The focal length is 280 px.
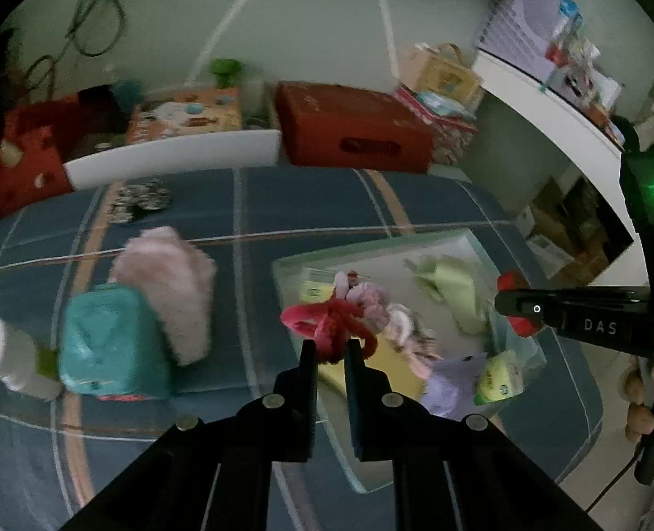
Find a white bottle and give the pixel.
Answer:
(6,357)

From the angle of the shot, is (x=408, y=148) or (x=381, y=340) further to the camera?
(x=408, y=148)

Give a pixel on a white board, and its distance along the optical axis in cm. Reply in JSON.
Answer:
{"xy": [171, 152], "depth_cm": 37.9}

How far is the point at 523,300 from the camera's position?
15.2 centimetres

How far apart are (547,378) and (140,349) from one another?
47.6cm

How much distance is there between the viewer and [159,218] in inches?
12.33

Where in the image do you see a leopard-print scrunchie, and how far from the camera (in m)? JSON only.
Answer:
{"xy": [142, 195], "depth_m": 0.292}

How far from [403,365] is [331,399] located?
7.2 centimetres

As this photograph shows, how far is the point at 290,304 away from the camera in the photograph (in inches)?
10.94

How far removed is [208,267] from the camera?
0.908 feet

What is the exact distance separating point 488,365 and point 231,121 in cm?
55.2

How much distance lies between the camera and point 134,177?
37.9 cm

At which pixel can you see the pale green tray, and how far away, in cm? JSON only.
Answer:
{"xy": [360, 249], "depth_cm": 31.8}

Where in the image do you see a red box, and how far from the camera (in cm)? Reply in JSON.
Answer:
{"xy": [356, 130], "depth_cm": 51.9}

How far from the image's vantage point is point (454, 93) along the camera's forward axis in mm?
629

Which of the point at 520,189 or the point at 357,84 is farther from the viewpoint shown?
the point at 520,189

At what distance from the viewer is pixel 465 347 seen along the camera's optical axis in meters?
0.291

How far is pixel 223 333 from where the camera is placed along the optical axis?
249 mm

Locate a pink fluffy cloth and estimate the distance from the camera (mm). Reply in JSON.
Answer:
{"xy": [171, 283], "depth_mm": 245}

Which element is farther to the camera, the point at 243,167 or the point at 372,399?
the point at 243,167

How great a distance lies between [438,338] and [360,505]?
0.651ft

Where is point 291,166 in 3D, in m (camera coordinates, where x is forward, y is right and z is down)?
(0.431, -0.057, -0.161)

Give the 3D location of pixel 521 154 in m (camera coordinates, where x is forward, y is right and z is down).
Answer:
(1.033, 0.945, -0.554)
